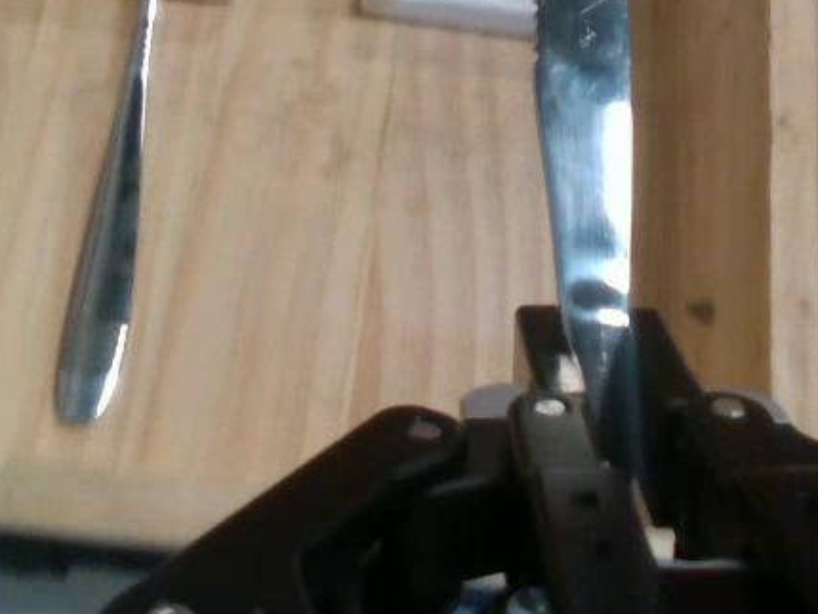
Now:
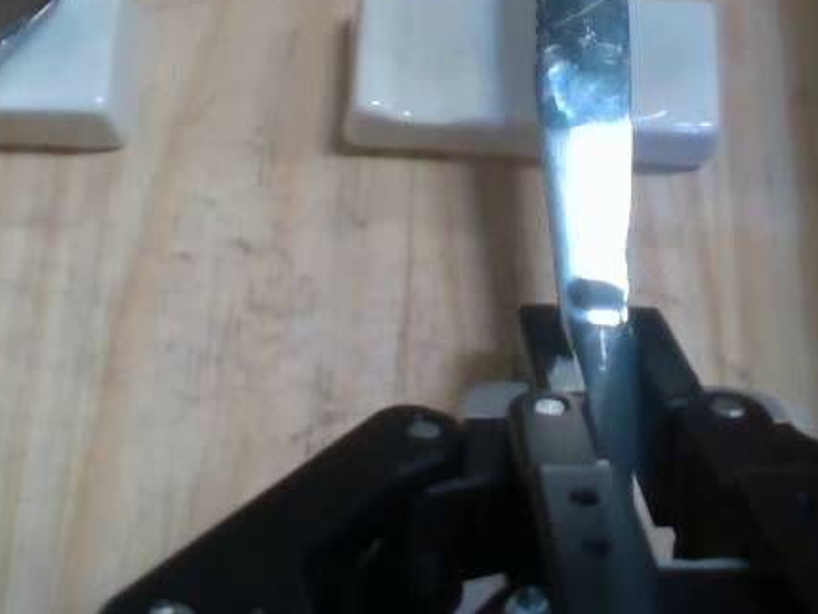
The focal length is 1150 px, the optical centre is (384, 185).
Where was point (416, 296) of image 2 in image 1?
[395, 99]
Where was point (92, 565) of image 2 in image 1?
[209, 218]
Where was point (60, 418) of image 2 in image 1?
[193, 144]
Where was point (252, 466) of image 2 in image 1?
[297, 178]
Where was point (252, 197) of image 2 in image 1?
[306, 36]
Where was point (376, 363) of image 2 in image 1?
[369, 132]
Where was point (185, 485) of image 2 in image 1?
[261, 184]
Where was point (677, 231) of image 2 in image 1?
hidden
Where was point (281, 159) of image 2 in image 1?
[323, 17]
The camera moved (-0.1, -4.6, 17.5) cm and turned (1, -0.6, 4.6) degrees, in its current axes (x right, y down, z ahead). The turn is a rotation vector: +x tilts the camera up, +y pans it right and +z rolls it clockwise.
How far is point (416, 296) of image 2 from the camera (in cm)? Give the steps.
Same point in image 1: (395, 99)
Lens distortion: small
With the camera's turn undone = (395, 99) rotated by (-1, 0.6, -4.6) degrees = (401, 118)
Disparity in y = 118 - 296 = -178 px
Pixels from centre = 118 - 185 = -67 px
Depth = (focal length * move down - pixels from centre * move ahead) / disparity = (1150 * (-4.6) - (-67) * 17.5) / (-178) = (-5290 - (-1172.5)) / (-178) = -4117.5 / (-178) = 23.1 cm
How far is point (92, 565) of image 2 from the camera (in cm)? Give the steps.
Same point in image 1: (209, 218)
Lens distortion: small
With the camera's turn undone = (209, 218) rotated by (-1, 0.6, -4.6) degrees = (225, 251)
Disparity in y = 251 - 565 = -314 px
Pixels from centre = 251 - 185 = 66 px
Depth = (focal length * move down - pixels from centre * move ahead) / disparity = (1150 * (-4.6) - 66 * 17.5) / (-314) = (-5290 - 1155) / (-314) = -6445 / (-314) = 20.5 cm
